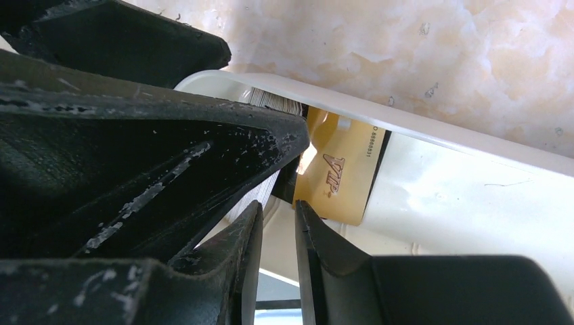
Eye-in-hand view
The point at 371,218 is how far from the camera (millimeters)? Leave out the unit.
225
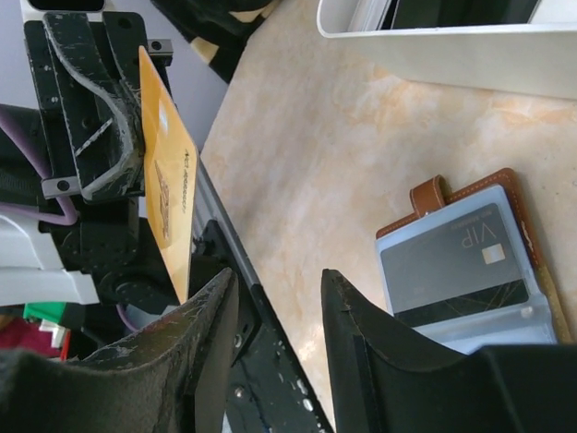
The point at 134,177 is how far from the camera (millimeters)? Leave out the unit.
190
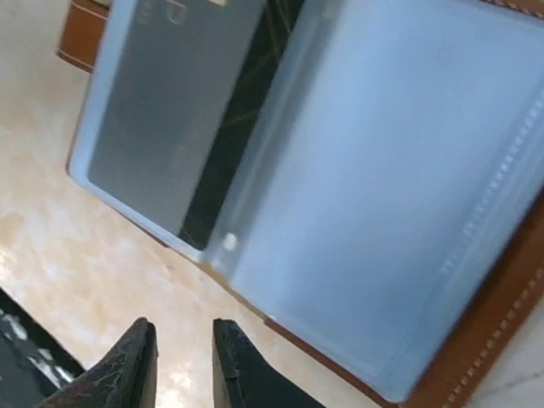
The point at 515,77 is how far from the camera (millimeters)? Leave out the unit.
131
